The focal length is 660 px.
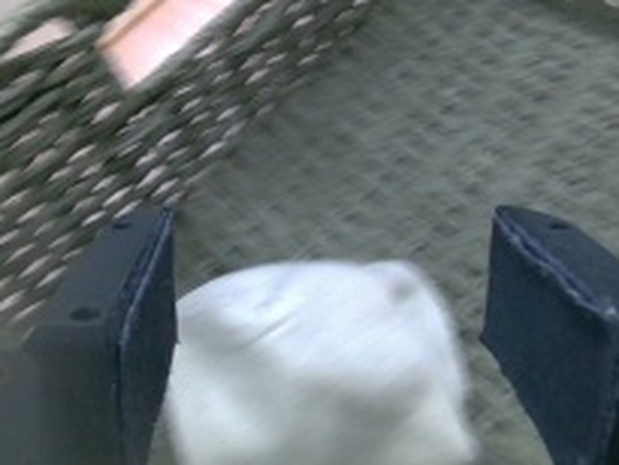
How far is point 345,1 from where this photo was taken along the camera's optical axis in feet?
0.87

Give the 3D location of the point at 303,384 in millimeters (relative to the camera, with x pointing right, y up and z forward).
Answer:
(-2, -44, 190)

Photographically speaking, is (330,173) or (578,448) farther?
(330,173)

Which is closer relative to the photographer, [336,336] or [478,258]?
[336,336]

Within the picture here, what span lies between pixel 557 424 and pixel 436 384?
0.359 feet

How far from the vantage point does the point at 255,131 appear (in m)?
0.27

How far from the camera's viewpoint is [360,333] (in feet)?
0.65

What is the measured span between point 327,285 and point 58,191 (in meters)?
0.09

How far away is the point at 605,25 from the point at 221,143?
0.533ft

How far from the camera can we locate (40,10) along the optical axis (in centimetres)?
16.4

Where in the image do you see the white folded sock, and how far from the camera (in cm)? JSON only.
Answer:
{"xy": [315, 397], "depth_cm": 18.9}

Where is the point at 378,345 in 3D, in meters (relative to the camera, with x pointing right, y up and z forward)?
(0.020, -0.033, 0.195)

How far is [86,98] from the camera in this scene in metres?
0.19

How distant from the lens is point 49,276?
0.22 metres

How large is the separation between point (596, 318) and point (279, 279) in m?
0.14

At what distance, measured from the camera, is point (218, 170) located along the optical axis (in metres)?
0.26

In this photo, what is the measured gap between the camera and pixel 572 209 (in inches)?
9.34

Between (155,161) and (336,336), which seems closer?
(336,336)
